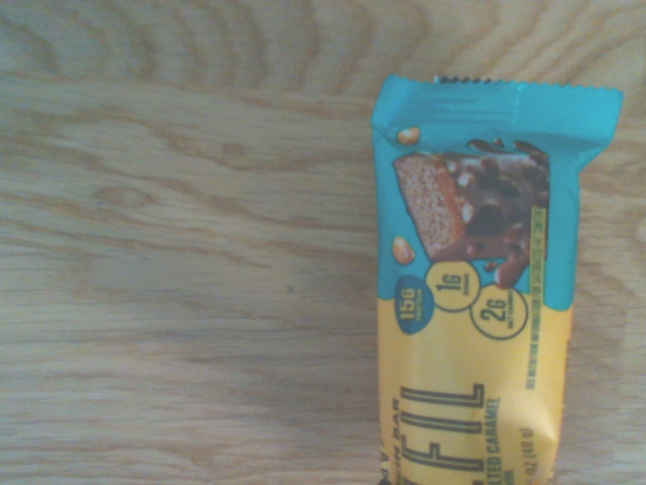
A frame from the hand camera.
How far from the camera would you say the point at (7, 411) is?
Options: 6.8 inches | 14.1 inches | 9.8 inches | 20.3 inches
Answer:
6.8 inches
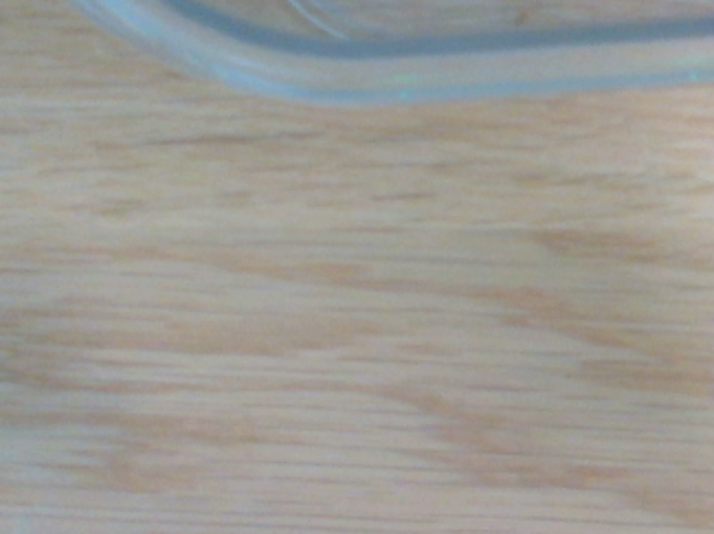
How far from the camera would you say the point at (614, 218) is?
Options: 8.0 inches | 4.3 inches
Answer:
8.0 inches
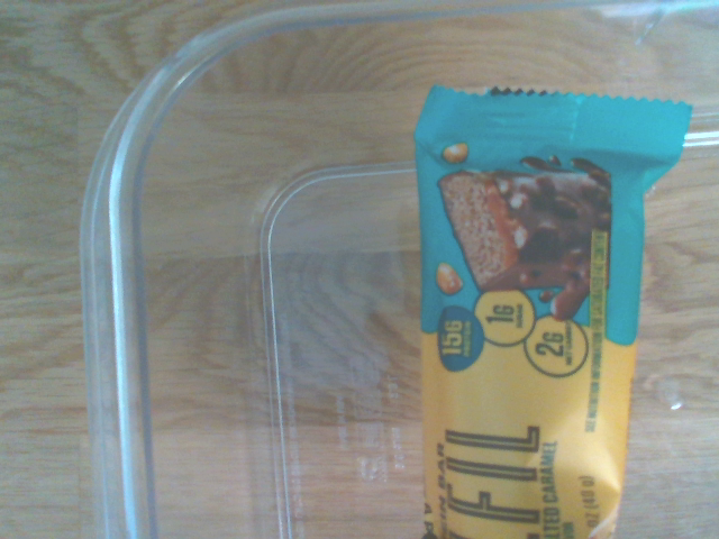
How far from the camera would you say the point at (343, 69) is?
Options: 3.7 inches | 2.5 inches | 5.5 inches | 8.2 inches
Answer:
8.2 inches
